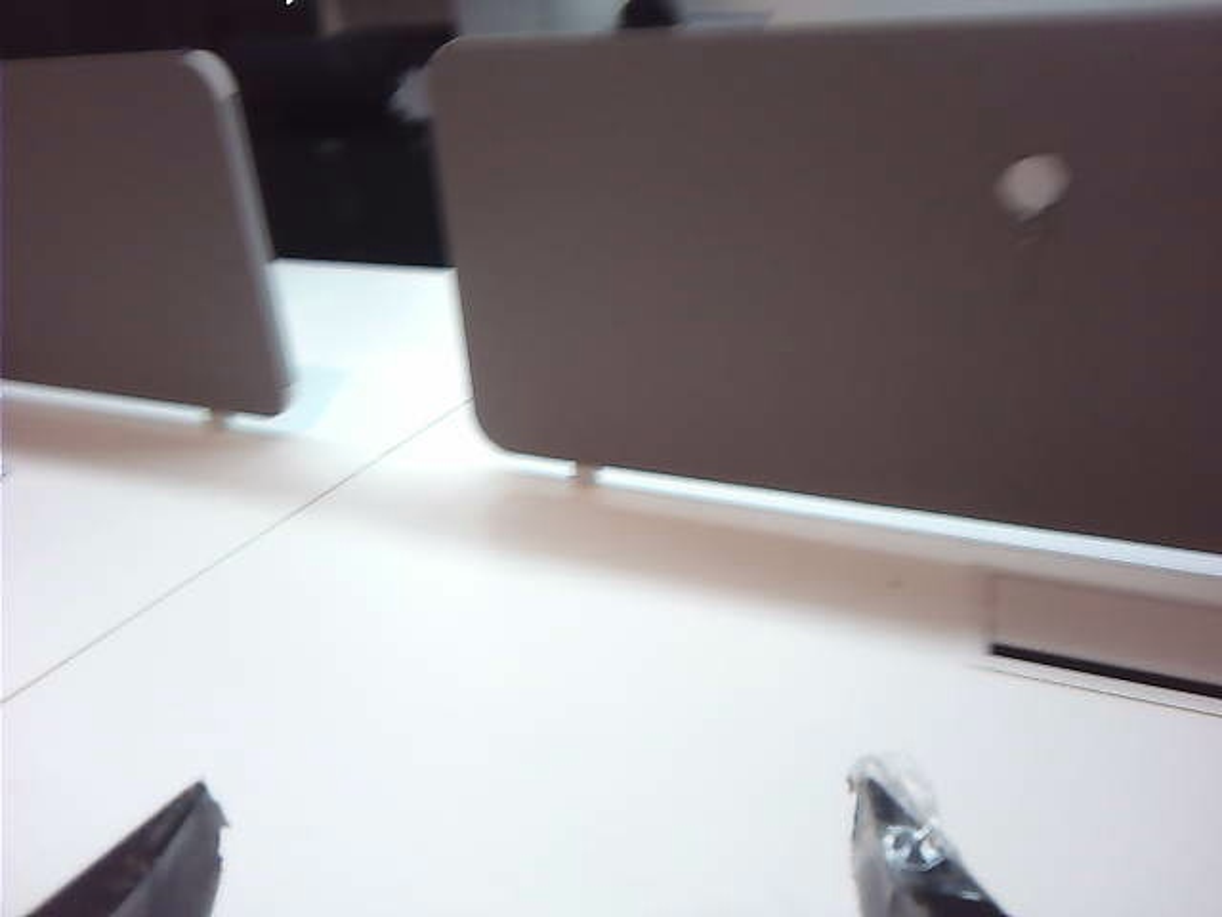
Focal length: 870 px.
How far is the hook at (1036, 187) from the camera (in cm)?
51.9
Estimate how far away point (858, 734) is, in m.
0.455
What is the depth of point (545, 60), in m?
0.592
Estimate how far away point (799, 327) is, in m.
0.602
